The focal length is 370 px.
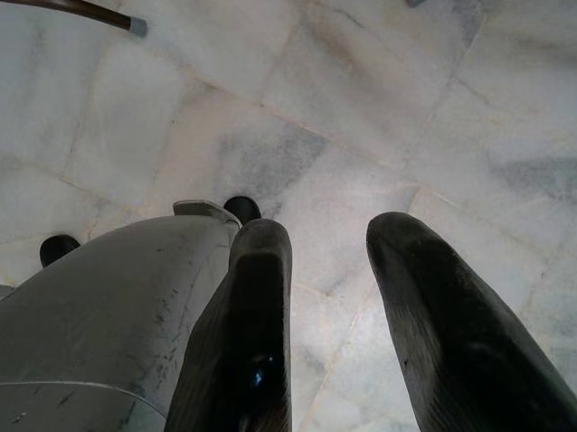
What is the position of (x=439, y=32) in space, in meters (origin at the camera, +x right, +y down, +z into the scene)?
(0.256, -0.313, 0.615)

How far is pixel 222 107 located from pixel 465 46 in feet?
1.405

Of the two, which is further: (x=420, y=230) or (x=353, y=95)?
(x=353, y=95)

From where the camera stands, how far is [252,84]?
2.016ft

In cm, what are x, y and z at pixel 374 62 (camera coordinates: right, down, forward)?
(14.7, -26.0, 61.7)

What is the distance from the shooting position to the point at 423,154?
0.634 m

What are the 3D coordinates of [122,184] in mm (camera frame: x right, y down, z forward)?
(-285, -54, 627)

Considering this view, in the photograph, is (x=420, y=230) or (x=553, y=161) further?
(x=553, y=161)

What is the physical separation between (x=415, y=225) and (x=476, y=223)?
25.23 inches

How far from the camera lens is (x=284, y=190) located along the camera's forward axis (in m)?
0.631

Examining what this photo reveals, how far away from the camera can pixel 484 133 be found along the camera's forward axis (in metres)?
0.635

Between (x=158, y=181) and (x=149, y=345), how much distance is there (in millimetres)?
554

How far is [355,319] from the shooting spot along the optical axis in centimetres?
65.4

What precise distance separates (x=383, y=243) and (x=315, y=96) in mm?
570

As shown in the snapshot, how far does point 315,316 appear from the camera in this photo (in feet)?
2.141

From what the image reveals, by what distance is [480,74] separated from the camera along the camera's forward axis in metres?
0.624

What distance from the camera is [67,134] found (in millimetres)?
619

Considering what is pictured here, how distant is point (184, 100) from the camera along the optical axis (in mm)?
615

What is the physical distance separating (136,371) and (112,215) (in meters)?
0.591

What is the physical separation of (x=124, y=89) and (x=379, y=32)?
44.1 centimetres

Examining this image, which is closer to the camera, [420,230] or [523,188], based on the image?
[420,230]
